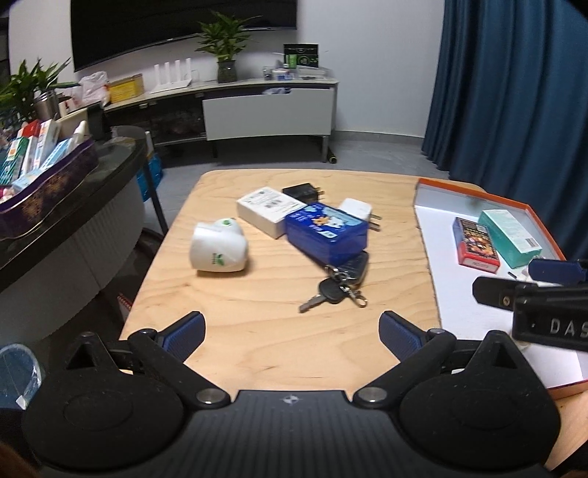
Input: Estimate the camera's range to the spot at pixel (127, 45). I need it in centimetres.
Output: 101.6 centimetres
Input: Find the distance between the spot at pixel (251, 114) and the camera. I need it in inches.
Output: 44.4 inches
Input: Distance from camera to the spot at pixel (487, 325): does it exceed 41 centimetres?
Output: No
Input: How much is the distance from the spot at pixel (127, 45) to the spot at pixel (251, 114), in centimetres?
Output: 95.9 centimetres
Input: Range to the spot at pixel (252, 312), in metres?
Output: 0.258 metres
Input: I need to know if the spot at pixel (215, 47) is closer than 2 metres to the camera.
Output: Yes
